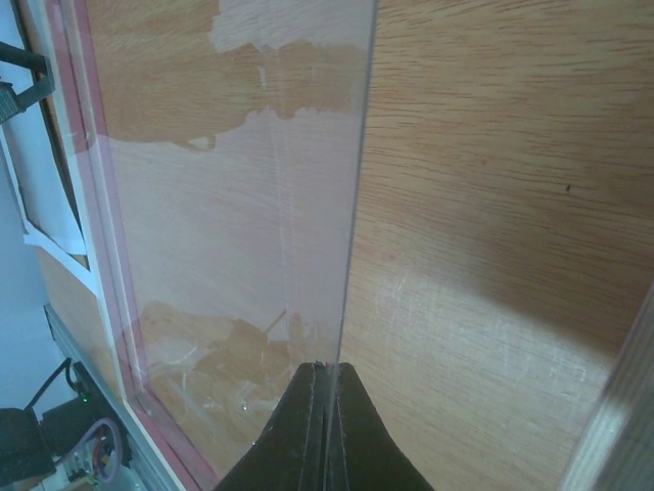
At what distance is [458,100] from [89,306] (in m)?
0.491

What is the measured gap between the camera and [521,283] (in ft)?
0.304

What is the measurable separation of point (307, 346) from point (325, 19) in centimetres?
11.6

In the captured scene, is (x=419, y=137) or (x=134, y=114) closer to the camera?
(x=419, y=137)

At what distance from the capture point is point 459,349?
0.110 meters

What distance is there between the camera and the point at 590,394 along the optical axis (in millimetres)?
88

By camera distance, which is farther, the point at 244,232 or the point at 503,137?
the point at 244,232

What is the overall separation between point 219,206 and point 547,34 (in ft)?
0.466

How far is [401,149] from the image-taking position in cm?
10.7

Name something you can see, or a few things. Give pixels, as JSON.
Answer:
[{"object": "clear pane", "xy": [225, 256]}]

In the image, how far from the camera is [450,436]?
0.395ft

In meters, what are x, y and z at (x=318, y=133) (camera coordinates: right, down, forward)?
(-0.002, -0.034, 0.126)

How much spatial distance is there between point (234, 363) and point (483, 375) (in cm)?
14.6

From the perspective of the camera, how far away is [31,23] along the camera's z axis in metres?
0.320

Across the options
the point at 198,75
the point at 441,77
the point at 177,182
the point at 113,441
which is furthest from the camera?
the point at 113,441

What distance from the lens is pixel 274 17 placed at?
126mm

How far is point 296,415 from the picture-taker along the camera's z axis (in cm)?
6.7

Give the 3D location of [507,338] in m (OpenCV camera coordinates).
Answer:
(0.045, 0.024, 0.099)
